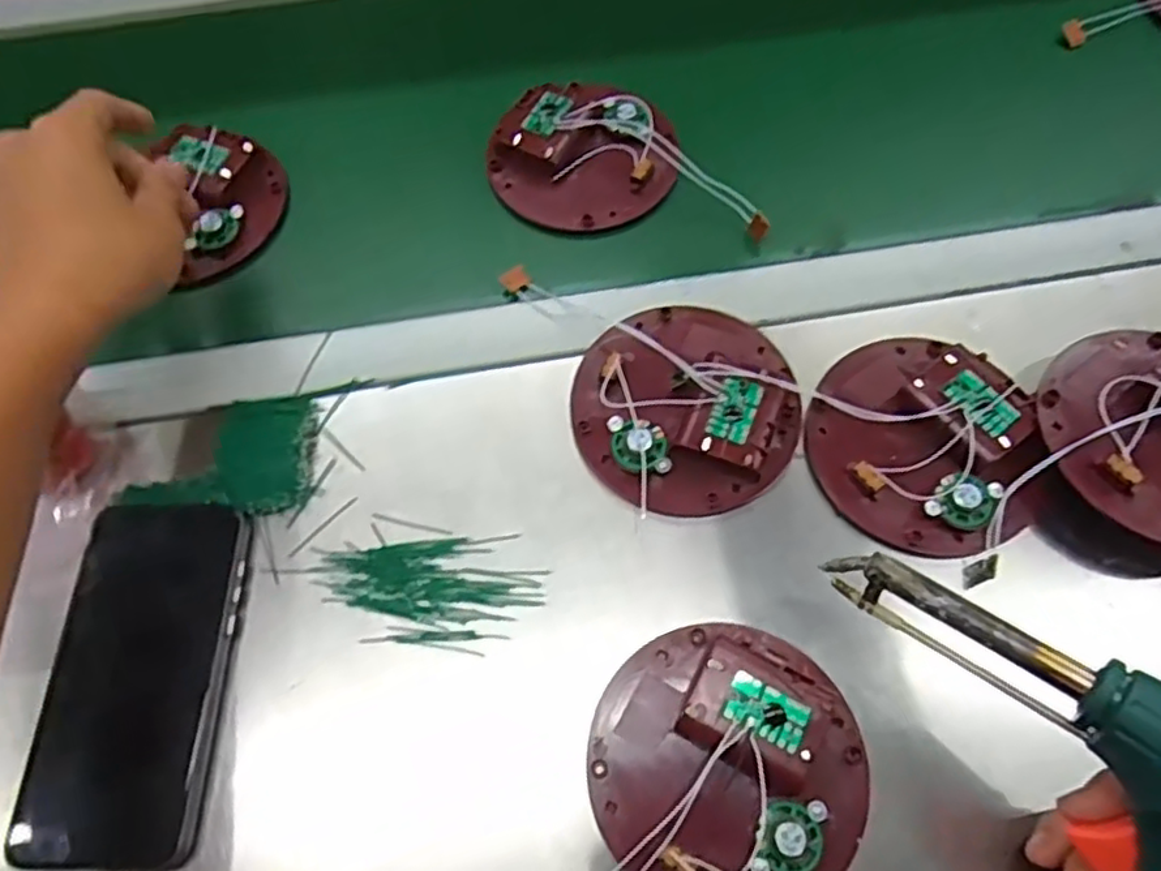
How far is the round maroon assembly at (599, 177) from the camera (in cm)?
49.9
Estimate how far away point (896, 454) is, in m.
0.40
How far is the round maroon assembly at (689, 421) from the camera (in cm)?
41.9
